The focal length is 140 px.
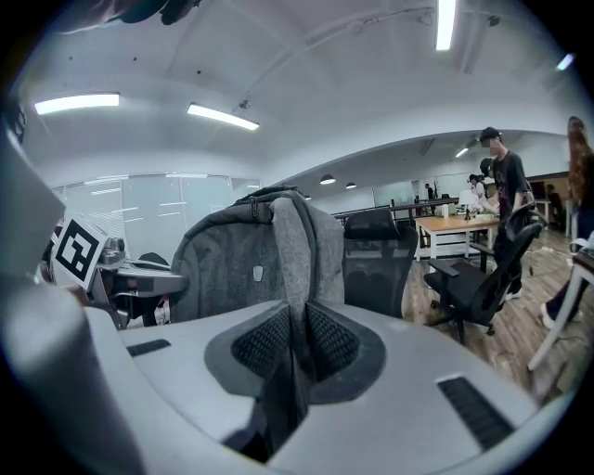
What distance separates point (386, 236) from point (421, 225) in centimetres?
152.7

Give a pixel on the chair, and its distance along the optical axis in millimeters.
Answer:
(377,263), 809 millimeters

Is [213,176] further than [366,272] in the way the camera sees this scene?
Yes

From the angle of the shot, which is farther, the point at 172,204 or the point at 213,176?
the point at 213,176

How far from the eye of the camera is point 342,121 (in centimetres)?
256.3

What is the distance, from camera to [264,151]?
4.052 m

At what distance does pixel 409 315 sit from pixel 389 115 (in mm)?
3401

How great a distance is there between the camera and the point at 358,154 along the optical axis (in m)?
2.654

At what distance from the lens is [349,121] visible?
2488 millimetres

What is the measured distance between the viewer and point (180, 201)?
238.4 cm

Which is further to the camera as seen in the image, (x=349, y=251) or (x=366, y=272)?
(x=349, y=251)

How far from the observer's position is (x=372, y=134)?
2.307 metres

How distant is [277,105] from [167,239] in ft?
12.631

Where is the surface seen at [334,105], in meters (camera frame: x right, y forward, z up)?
(0.837, 2.543, 2.991)

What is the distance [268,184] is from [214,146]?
1.873 meters

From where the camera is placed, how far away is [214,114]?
1746mm

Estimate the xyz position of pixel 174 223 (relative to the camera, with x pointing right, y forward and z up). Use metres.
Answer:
(-2.505, 2.276, 0.208)

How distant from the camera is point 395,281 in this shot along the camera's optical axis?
70.2 cm

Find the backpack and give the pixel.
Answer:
(232, 270)
